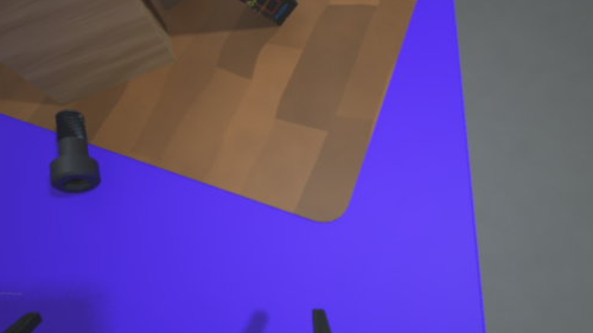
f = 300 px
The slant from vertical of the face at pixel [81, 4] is 0 deg.
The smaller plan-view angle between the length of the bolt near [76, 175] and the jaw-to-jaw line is 70 deg.
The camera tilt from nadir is 25 deg.
